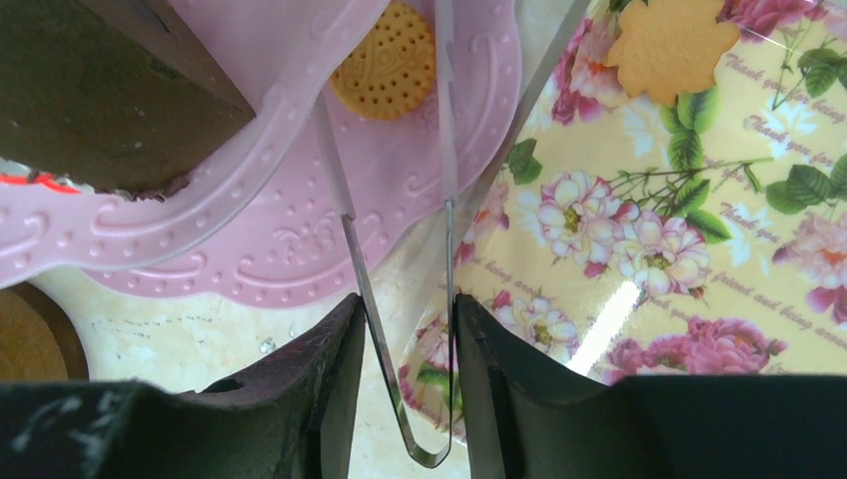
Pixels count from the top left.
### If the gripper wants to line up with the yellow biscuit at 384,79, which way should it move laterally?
left

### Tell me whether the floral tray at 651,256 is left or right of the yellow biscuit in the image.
right

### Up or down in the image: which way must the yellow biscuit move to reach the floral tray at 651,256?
down

